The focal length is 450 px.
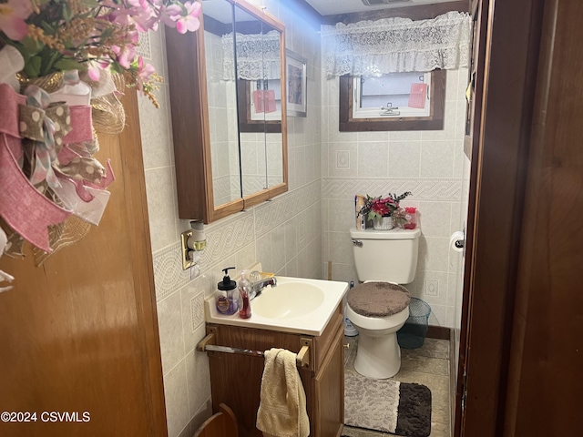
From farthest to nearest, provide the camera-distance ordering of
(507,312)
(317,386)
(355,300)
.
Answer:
1. (355,300)
2. (317,386)
3. (507,312)

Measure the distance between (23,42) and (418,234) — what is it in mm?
2780

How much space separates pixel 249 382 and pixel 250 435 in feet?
0.79

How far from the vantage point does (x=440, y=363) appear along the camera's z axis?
115 inches

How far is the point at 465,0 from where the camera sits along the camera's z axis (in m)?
2.74

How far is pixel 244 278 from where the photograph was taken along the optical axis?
180 centimetres

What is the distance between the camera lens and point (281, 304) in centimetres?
204

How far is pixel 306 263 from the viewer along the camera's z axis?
2975 mm

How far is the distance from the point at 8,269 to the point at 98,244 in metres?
0.26

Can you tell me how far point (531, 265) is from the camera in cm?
69

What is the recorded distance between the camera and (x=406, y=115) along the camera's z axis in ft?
9.89

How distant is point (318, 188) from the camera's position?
3.21m

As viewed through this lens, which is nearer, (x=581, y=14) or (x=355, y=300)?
(x=581, y=14)

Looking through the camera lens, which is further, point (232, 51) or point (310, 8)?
point (310, 8)

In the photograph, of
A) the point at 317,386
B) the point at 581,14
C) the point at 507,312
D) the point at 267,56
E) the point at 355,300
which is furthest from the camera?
the point at 355,300

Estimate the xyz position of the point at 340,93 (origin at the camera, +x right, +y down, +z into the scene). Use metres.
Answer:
(0.34, -0.87, 3.12)

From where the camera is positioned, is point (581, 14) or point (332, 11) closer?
point (581, 14)

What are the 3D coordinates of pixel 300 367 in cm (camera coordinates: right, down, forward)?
(3, 55, 167)

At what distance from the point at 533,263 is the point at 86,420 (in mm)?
1028

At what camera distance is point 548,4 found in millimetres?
634

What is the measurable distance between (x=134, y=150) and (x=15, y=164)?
709 millimetres

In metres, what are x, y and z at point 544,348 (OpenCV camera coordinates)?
(0.40, 0.20, 0.71)

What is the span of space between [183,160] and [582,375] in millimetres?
1192
